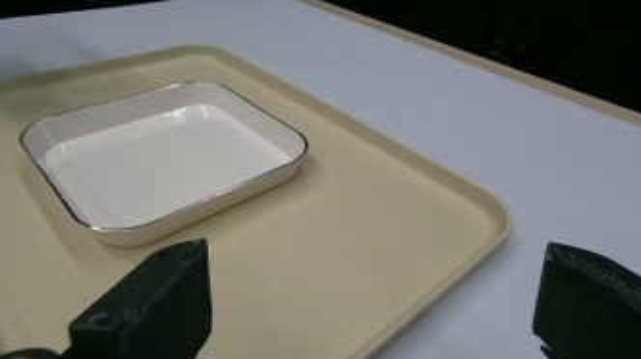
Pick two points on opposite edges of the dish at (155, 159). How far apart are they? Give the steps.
Actual size ≈ 16.4 cm
Opposite edges: (54, 192), (292, 127)
Size in the image = √((292 − 54)² + (192 − 127)²) = 247 px
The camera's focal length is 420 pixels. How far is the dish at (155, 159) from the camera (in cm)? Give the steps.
Depth = focal length × actual size ÷ size in the image = 420 × 16.4 ÷ 247 = 27.9 cm
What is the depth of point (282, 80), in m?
0.381
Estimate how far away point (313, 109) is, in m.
0.357
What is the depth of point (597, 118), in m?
0.395
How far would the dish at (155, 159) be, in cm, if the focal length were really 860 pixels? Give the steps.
Depth = focal length × actual size ÷ size in the image = 860 × 16.4 ÷ 247 = 57.1 cm
